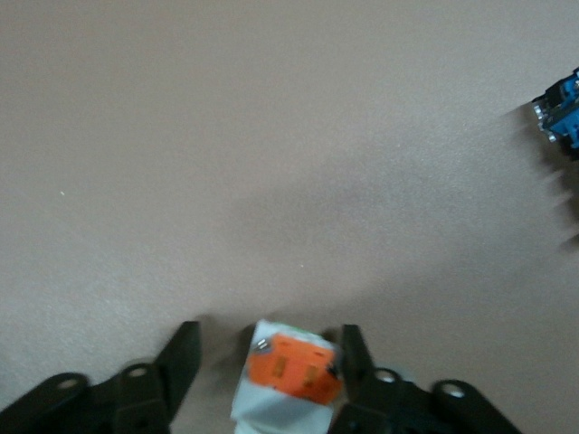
Operator: Which is closer to the camera if you compare the spot at pixel (121, 61) and the orange block near (292, 371)? Answer in a sentence.
Robot: The nearer to the camera, of the spot at pixel (121, 61) and the orange block near (292, 371), is the orange block near (292, 371).
Operator: Is the spot at pixel (146, 40) nearer the camera than the spot at pixel (74, 402), or is it the reverse? Answer in a sentence.
Robot: Depth-wise, of the spot at pixel (146, 40) and the spot at pixel (74, 402), the nearer is the spot at pixel (74, 402).
Operator: distance from camera to the spot at pixel (14, 121)? Answer in a sentence.
Robot: The camera sees the spot at pixel (14, 121) at a depth of 16.4 cm.
Operator: What depth does the camera see the spot at pixel (192, 26) at? Answer in a sentence.
Robot: In this image, the depth of the spot at pixel (192, 26) is roughly 17.6 cm.
Operator: Camera-to-spot at pixel (320, 149) range? Answer in a sentence.
Robot: The distance from the camera to the spot at pixel (320, 149) comes out to 17.1 cm.
